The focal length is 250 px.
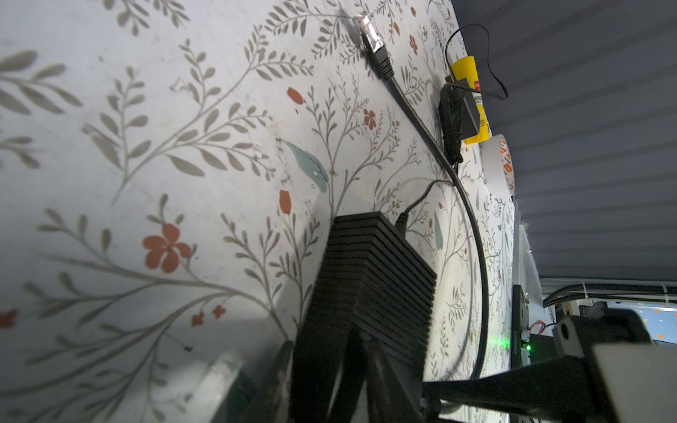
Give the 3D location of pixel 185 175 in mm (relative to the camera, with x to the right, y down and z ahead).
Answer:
(-51, -11, 82)

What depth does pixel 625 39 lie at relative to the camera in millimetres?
359

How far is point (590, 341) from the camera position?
12.4cm

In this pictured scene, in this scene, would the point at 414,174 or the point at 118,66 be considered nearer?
the point at 118,66

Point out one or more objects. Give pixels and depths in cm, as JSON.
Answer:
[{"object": "switch", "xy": [378, 267], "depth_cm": 11.4}, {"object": "yellow glue stick", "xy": [464, 68], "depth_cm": 29.6}]

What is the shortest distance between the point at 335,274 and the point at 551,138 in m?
0.547

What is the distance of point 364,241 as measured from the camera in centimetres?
11.5

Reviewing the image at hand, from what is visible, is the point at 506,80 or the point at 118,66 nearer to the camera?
the point at 118,66

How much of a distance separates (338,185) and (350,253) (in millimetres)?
39

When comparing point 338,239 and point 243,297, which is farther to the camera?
point 338,239

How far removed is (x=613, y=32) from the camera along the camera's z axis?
359 millimetres

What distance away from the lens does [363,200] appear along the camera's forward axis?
15.5 centimetres

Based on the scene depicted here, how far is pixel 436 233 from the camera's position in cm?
23.0

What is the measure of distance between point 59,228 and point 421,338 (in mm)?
145

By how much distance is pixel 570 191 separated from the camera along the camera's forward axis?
0.518 meters

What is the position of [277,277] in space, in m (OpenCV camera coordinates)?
(-0.025, 0.025, 0.104)

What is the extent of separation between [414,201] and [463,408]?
0.174 metres

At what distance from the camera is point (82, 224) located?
0.063 metres
